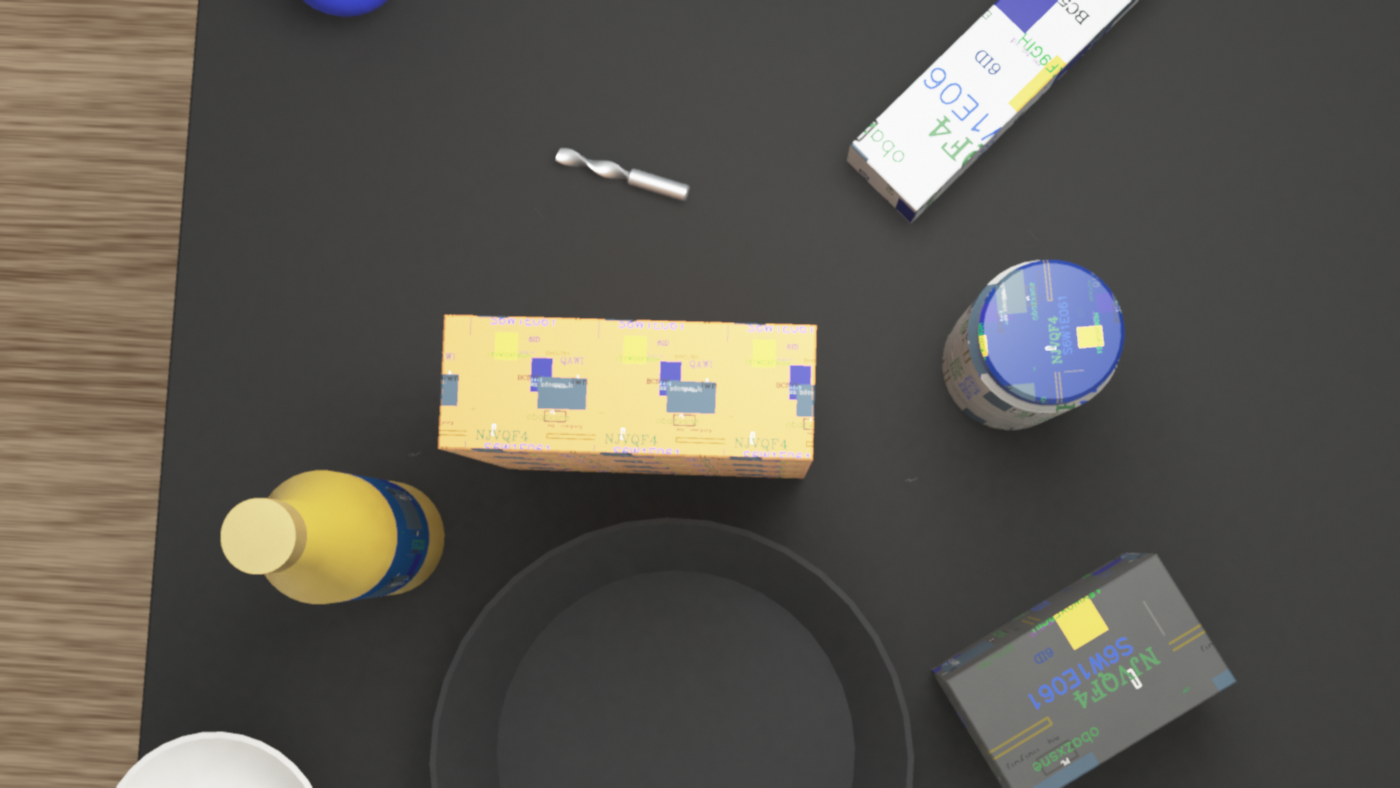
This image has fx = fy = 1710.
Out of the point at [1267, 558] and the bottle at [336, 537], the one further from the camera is the point at [1267, 558].
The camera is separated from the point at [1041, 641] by 0.810 m.
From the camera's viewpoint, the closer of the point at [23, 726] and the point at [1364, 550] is the point at [1364, 550].
